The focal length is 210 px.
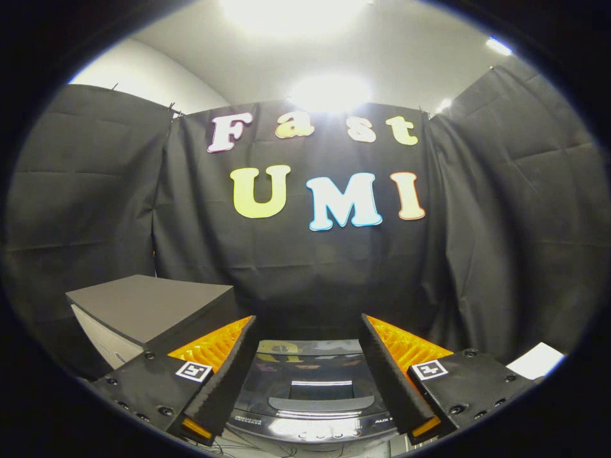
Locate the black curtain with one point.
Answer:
[510, 210]

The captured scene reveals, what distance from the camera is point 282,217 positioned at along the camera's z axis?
1.02 m

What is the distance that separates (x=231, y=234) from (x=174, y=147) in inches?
28.67

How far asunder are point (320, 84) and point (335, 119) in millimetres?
1406

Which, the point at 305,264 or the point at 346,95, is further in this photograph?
the point at 346,95

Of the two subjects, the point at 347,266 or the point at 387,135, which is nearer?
the point at 347,266

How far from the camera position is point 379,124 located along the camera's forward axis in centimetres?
107.7

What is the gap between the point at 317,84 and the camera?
181.8 cm

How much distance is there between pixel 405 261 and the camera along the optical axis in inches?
37.72

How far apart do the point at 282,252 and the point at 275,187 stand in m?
0.38

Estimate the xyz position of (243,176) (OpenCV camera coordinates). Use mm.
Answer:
(-333, -322, 1031)

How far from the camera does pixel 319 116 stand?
106.9cm

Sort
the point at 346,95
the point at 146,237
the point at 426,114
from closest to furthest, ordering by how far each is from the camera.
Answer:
the point at 146,237 < the point at 426,114 < the point at 346,95

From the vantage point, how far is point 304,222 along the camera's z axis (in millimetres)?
1005

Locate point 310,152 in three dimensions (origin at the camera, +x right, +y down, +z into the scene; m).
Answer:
(0.027, -0.481, 1.051)

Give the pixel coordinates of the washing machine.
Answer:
[309,395]

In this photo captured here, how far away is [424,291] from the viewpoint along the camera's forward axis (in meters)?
0.94

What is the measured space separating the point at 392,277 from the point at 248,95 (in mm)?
2704

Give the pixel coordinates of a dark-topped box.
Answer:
[151, 306]

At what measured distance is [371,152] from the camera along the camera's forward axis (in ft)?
3.40

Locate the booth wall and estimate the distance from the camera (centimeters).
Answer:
(307, 266), 96.9 centimeters
